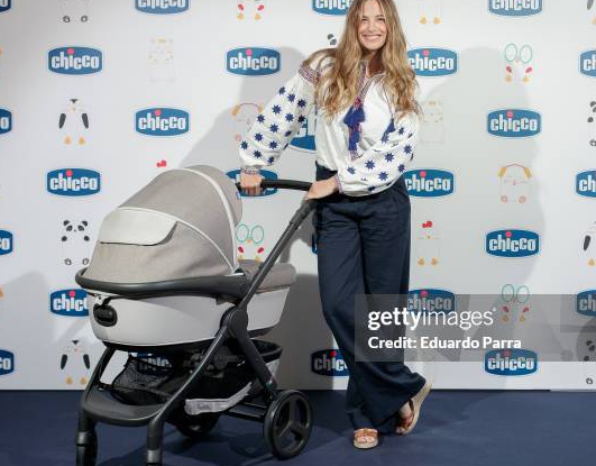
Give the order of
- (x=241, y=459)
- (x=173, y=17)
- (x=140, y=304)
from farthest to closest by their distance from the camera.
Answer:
(x=173, y=17)
(x=241, y=459)
(x=140, y=304)

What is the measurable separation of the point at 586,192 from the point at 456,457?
153 centimetres

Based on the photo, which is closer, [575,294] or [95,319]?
[95,319]

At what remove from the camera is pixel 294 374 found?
3751mm

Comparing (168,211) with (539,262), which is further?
(539,262)

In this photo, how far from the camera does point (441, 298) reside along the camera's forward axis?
12.3 ft

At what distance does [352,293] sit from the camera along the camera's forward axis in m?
2.96

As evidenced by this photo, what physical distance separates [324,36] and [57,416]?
210 cm

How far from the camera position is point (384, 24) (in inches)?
113

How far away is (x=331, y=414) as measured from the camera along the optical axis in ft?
11.1

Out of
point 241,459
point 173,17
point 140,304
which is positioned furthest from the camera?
point 173,17

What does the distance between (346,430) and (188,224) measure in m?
1.25

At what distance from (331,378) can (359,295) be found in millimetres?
876

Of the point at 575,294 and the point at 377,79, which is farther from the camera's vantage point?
the point at 575,294

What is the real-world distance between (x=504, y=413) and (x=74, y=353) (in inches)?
80.2

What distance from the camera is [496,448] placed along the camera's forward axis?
117 inches

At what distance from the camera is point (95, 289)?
2.41 m

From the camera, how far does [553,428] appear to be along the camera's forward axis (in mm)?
3226

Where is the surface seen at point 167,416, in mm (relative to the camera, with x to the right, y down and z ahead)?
(-414, 582, 2443)

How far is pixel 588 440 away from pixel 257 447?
4.32ft

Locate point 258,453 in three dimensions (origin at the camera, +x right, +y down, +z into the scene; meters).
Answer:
(-0.15, 0.83, 2.91)

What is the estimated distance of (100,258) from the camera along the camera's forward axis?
247 cm

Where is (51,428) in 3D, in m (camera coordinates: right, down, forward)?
(-1.03, 0.81, 3.19)
